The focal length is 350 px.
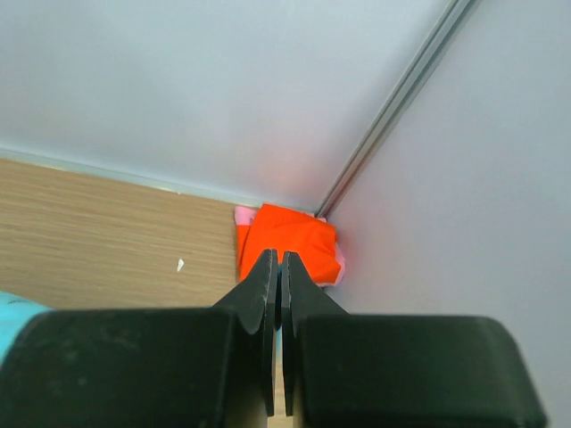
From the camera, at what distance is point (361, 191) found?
772 mm

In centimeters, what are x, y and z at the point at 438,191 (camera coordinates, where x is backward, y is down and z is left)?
(-53.2, -3.4, -23.2)

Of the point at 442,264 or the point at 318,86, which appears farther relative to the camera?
the point at 318,86

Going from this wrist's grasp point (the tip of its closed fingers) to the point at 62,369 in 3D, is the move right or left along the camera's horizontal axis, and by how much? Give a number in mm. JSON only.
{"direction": "left", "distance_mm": 17}

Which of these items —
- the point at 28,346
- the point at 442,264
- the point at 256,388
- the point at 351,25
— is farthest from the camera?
the point at 351,25

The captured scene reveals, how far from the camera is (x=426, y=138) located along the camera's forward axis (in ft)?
1.93

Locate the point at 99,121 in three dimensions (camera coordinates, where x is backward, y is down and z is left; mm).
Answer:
(-712, -189, 385)

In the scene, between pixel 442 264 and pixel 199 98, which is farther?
pixel 199 98

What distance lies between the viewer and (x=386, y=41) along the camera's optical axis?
60.0 cm

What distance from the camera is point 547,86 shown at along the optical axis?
0.40 m

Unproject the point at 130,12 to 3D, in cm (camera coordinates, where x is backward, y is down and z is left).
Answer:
(-55.3, -32.2, 25.0)

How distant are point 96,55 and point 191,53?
6.51 inches

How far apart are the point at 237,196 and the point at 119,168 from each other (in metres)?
0.28

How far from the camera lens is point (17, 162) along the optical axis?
73.3 centimetres

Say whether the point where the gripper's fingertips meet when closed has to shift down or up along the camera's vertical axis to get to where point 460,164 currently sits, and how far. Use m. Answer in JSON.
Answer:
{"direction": "up", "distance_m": 0.089}

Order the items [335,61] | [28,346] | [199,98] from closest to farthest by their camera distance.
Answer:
[28,346] < [335,61] < [199,98]

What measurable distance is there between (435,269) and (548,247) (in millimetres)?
161

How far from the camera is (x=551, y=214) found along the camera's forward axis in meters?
0.36

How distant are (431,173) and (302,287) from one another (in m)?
0.52

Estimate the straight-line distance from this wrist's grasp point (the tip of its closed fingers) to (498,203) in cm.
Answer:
38.3

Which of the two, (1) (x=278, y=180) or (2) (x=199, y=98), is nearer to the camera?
(2) (x=199, y=98)

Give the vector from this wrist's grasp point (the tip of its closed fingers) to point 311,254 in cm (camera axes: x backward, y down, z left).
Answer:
(-58.7, 6.8, -5.5)

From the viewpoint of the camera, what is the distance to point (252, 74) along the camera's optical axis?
2.102ft

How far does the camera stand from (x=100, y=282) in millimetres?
643

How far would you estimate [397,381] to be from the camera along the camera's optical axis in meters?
0.03

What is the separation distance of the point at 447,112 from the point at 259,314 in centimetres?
56.8

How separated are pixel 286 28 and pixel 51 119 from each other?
0.51m
